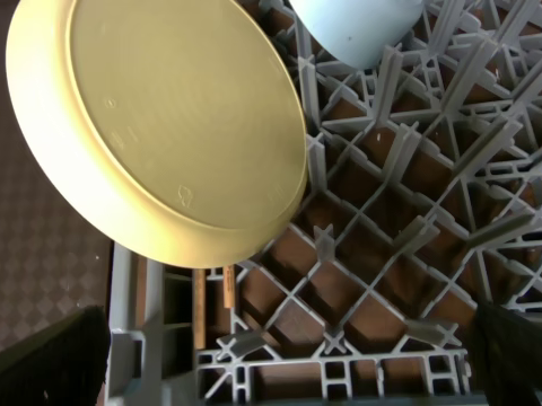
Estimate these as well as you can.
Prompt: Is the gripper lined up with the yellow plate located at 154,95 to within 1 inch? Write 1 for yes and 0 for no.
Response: 0

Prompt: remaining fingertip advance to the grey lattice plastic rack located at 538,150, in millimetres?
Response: 185

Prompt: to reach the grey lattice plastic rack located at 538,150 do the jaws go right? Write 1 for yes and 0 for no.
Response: 1

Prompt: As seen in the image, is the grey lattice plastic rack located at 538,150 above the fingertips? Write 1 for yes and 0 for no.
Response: 1

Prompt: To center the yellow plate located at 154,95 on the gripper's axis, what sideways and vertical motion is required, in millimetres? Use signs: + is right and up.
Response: (-61, 45)

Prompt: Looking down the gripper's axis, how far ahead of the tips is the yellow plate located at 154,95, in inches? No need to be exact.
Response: 4

